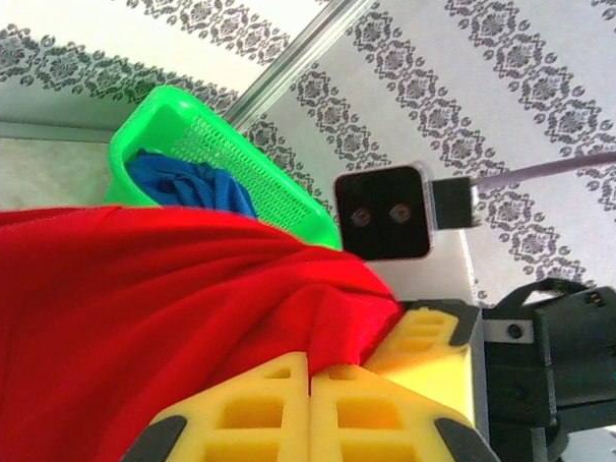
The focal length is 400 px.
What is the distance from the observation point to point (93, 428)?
4.30 inches

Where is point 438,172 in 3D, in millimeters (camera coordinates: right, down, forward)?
(209, -93, 638)

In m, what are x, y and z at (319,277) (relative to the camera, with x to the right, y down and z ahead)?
(0.004, 0.014, 0.120)

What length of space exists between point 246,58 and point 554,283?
564 millimetres

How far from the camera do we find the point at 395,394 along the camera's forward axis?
0.072 m

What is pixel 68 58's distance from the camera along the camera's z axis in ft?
1.453

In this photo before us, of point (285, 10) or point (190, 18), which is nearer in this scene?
point (190, 18)

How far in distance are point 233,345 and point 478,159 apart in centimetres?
59.3

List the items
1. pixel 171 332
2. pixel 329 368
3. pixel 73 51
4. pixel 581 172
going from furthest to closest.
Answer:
pixel 581 172 > pixel 73 51 > pixel 171 332 > pixel 329 368

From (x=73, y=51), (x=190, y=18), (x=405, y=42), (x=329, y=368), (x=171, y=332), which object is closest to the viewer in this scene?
(x=329, y=368)

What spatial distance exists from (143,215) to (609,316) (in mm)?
225

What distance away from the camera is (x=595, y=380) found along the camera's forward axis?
0.655 feet

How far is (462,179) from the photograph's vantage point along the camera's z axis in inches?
6.75

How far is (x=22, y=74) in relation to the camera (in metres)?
0.425

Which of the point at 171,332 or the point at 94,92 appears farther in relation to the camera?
the point at 94,92

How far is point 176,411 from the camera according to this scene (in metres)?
0.066

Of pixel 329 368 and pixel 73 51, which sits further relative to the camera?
pixel 73 51

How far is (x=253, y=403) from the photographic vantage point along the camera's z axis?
0.237 ft

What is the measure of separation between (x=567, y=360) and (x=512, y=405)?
0.075 meters

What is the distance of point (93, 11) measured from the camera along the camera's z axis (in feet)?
1.355

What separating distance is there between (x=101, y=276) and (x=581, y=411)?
0.247 meters

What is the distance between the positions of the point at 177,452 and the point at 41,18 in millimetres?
477

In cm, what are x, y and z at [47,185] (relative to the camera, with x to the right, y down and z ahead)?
(-28.2, -4.9, 42.8)
